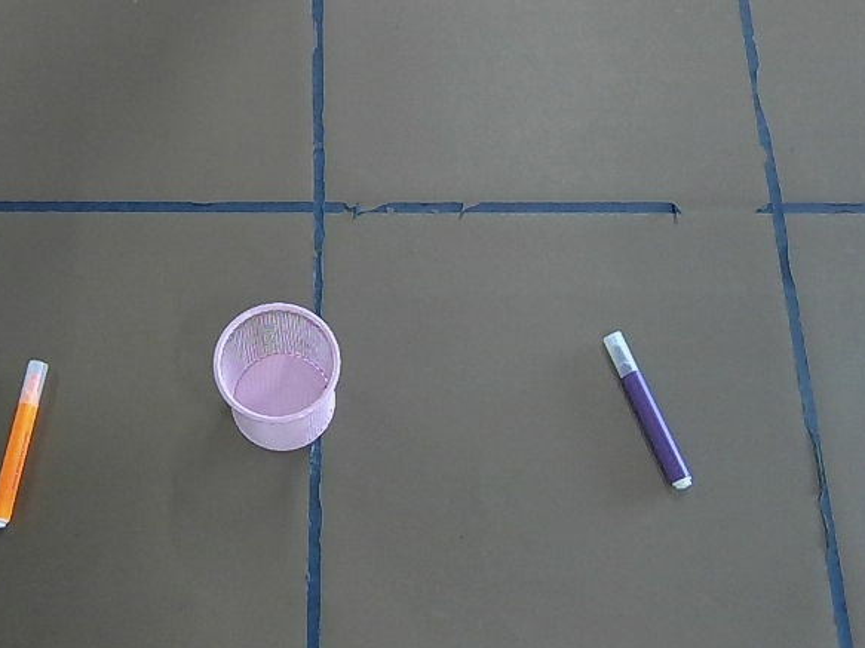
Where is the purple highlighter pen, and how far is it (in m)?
(646, 410), 0.828 m
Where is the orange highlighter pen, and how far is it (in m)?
(11, 472), 0.803 m
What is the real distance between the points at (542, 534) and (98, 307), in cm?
40.2
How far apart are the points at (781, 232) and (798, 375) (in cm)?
13.1
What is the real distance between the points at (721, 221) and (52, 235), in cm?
57.6
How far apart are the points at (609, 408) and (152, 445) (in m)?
0.367
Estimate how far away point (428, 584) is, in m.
0.789
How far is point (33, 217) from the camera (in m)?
0.892
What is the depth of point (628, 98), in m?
0.939
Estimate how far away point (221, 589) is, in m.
0.784
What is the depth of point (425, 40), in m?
0.963
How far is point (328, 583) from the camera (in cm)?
78.6
